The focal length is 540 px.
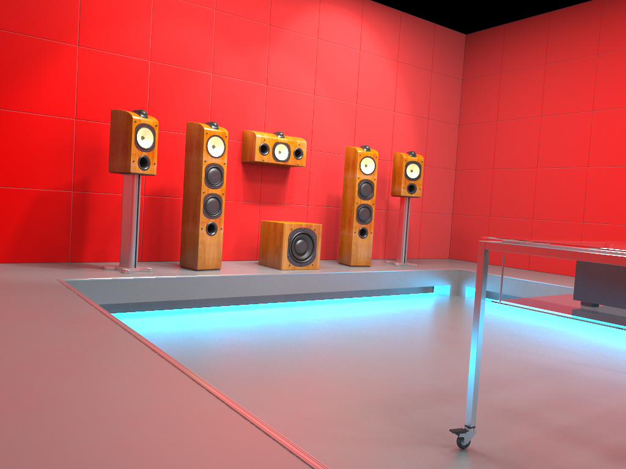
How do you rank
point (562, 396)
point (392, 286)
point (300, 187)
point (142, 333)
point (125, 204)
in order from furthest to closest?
point (300, 187)
point (392, 286)
point (125, 204)
point (142, 333)
point (562, 396)

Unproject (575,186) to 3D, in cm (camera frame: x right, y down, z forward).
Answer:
(240, -44, 496)

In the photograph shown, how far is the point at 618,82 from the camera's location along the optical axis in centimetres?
467

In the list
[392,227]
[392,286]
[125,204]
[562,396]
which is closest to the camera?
[562,396]

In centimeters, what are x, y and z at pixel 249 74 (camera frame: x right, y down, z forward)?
(-53, -133, 450)

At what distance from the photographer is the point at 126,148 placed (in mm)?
3445

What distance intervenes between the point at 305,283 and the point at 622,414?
2.30 meters

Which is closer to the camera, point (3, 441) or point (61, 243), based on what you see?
point (3, 441)

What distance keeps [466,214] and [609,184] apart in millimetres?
1539

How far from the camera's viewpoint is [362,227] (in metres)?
4.66

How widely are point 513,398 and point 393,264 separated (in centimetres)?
282

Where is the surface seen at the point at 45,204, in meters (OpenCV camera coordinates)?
(-1.82, -0.20, 3.68)

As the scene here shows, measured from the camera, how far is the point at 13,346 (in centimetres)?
172

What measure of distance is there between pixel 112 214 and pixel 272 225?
1.18 m

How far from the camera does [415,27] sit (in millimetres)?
5550

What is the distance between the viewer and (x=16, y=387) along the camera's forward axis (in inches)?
53.9

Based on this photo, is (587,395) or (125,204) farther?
(125,204)

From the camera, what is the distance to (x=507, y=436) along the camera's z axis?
187 cm

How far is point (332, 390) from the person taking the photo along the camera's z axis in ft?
7.32

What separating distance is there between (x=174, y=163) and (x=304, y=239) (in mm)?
1161

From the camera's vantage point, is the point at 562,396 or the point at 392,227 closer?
the point at 562,396

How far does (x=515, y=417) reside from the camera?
6.75ft

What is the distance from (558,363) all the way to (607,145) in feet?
8.85
